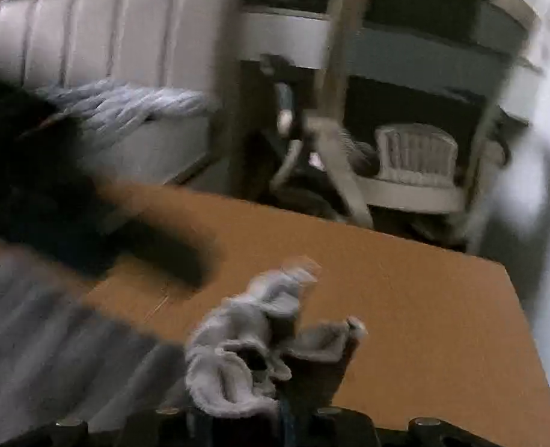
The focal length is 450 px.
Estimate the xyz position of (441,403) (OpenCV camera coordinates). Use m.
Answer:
(0.094, 0.096, 0.221)

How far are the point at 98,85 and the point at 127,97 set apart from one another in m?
0.226

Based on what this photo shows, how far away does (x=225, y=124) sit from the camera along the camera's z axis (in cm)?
134.7

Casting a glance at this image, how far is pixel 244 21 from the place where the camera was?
4.082ft

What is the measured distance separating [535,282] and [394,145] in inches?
20.50

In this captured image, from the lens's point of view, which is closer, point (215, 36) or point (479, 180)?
point (479, 180)

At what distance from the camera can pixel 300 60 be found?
4.115 ft

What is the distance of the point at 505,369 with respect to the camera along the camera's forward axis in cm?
25.6

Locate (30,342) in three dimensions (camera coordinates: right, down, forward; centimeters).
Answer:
(-13.1, 6.0, 20.9)

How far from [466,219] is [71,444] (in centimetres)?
95.9

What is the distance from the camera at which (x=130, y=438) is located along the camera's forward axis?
7.6cm

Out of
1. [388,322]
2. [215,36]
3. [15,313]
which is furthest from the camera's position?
[215,36]

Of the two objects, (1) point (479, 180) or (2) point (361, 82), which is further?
(1) point (479, 180)

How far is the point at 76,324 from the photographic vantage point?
23.2cm

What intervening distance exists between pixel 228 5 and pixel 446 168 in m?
0.757

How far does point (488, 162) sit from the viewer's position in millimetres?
930

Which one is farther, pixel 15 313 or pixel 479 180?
pixel 479 180

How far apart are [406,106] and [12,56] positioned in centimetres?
130.8

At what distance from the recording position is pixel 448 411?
218 mm

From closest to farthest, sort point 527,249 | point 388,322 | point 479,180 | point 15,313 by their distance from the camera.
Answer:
point 15,313 < point 388,322 < point 479,180 < point 527,249

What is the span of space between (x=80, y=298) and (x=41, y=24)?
1.415 meters

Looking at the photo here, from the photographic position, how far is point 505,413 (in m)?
0.218

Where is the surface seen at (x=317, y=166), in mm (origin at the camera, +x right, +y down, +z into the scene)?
(84, -114, 896)
